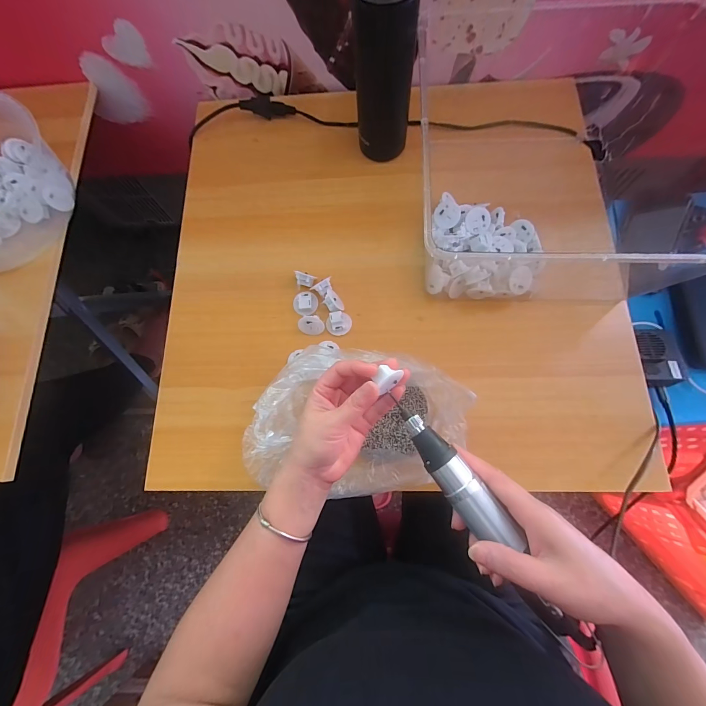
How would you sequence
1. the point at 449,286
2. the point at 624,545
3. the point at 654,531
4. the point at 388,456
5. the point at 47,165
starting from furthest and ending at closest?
the point at 624,545 → the point at 654,531 → the point at 47,165 → the point at 449,286 → the point at 388,456

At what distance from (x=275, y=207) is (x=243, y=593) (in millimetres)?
479

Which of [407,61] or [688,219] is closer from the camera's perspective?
[407,61]

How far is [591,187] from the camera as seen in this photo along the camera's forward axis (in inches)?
17.87

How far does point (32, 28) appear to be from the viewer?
66.8cm

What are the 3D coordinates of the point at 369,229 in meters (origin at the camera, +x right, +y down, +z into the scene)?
(0.025, -0.181, 0.473)

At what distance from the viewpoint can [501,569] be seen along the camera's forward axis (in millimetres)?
229

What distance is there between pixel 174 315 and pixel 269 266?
14.4 centimetres

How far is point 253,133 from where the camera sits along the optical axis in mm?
539

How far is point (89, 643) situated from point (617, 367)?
1.339 meters

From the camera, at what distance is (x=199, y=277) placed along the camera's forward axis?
1.483ft

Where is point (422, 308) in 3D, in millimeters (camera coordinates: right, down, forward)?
(93, -59, 432)

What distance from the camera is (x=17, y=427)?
1.276 ft

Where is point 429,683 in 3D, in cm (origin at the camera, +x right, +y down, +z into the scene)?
(4.4, 19.2, 18.8)

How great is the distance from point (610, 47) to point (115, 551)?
4.545 ft

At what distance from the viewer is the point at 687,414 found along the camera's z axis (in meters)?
0.491

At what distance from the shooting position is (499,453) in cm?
37.9

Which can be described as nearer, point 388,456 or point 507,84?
point 388,456

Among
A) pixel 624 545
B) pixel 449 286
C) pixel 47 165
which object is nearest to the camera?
pixel 449 286

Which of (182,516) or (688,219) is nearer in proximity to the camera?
(688,219)

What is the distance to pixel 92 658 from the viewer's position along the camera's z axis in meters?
0.850

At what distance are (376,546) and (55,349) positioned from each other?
1046 millimetres

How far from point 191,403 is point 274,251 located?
0.235 meters
